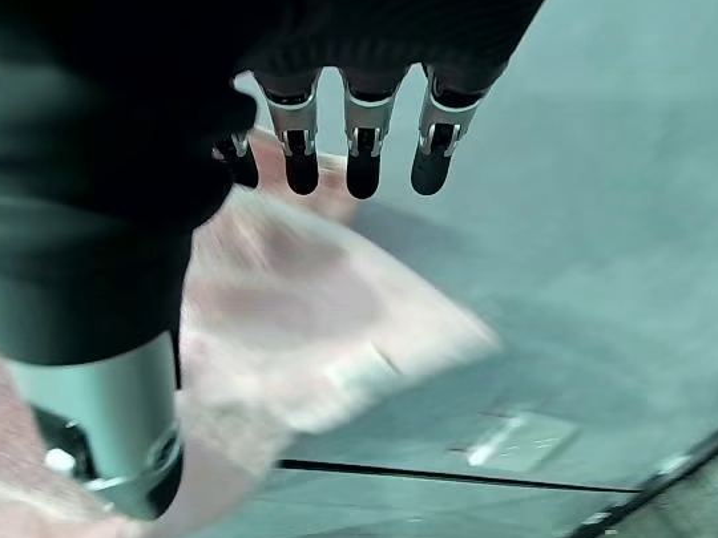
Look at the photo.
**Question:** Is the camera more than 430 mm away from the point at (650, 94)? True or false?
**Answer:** False.

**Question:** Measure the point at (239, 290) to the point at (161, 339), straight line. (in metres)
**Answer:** Approximately 0.107 m.

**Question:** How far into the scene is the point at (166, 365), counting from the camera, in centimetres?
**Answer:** It's about 7.5 cm away.

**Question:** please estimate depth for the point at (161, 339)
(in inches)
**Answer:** It's 2.8 in away.

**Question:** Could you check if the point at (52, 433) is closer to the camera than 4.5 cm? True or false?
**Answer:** False.

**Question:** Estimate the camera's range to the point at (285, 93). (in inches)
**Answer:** About 4.9 in.

